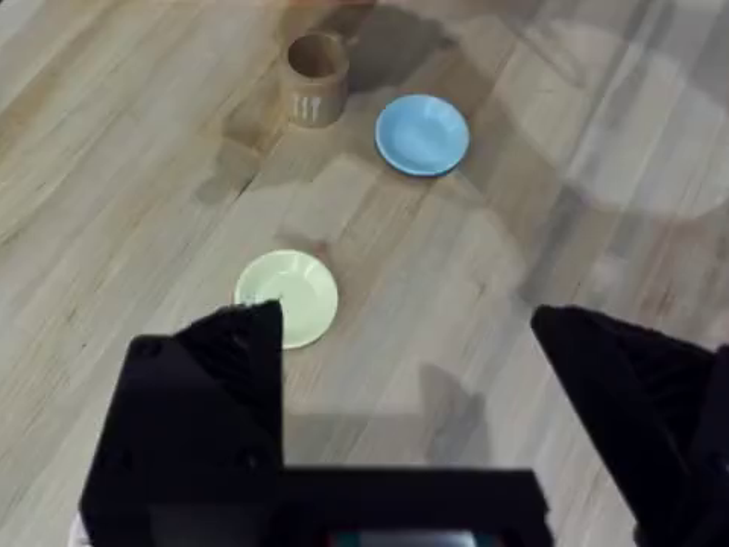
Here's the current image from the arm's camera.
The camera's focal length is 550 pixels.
The physical width of the container at (318, 79) comes out to 5 cm.
The container at (318, 79) sits 44 cm from the camera.
Physically, the container at (318, 79) is about 8 cm in length.
